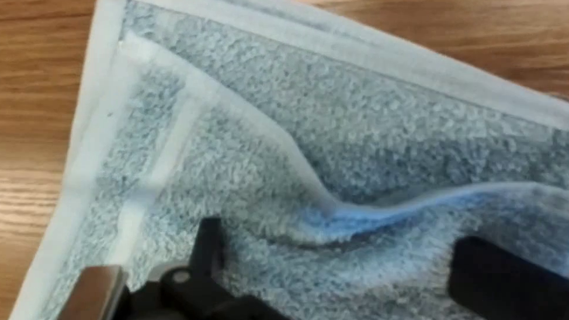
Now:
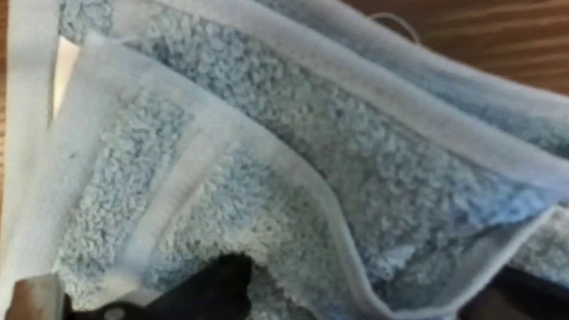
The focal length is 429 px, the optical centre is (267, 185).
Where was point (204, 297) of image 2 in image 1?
on the gripper
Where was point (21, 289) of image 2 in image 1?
on the gripper
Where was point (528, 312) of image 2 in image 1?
on the gripper
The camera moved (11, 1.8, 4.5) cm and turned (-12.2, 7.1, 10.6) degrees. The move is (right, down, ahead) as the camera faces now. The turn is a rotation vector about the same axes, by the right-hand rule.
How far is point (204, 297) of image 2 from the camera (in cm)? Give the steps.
Same point in image 1: it moves with the camera, so can't triangulate
Estimated depth ≈ 10.6 cm
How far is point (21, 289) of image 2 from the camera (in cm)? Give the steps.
Same point in image 1: it moves with the camera, so can't triangulate
Estimated depth ≈ 10.2 cm
